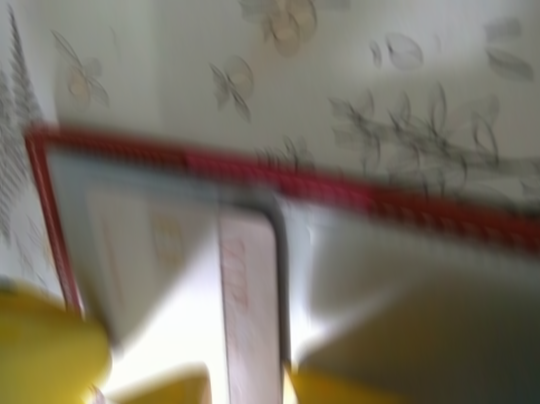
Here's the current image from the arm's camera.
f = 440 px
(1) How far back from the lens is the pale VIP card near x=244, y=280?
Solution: 9.3 centimeters
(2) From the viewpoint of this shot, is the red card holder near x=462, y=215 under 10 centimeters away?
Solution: yes
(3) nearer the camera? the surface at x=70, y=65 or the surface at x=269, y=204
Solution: the surface at x=269, y=204
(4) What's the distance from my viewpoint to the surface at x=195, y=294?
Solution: 10.3 centimeters
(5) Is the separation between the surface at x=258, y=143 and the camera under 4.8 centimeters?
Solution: no
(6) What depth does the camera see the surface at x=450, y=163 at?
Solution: 6.9 centimeters
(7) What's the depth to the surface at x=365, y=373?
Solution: 8.8 centimeters
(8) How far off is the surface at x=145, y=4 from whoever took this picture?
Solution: 9.0 centimeters
